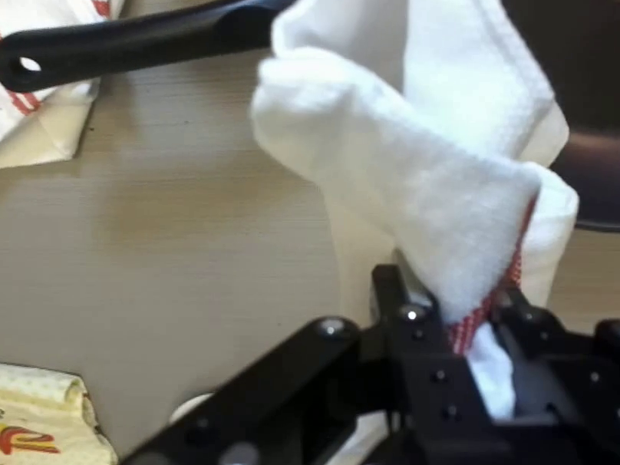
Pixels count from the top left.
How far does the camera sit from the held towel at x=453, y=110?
About 5.3 inches.
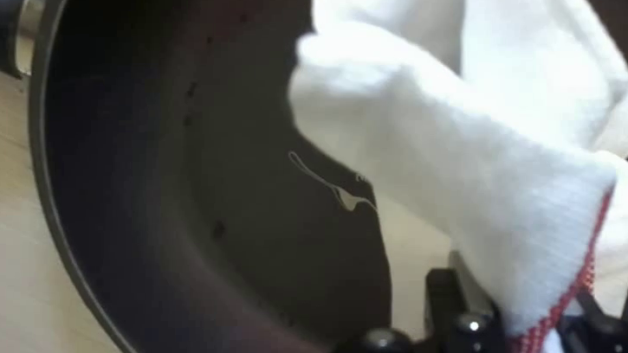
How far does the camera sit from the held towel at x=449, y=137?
About 5.2 inches.
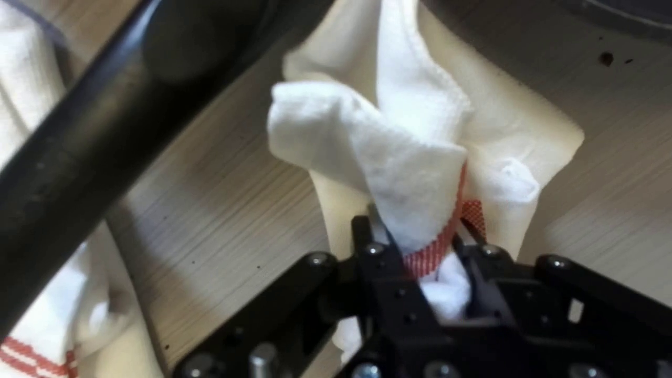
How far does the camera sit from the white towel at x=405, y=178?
About 4.9 inches.
